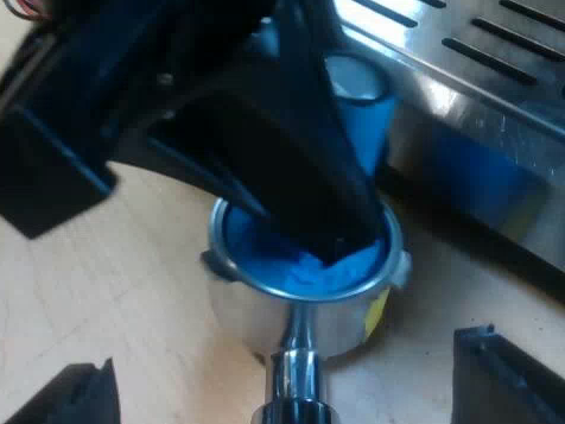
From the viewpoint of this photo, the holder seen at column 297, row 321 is 205 mm away.
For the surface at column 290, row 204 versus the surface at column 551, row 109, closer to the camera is the surface at column 290, row 204.
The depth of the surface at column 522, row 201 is 221 mm.
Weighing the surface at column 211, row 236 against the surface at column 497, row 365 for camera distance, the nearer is the surface at column 497, row 365.
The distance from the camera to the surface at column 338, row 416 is 222 mm.
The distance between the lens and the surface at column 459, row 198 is 240 mm.
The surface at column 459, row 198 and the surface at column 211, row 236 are 88 mm apart.
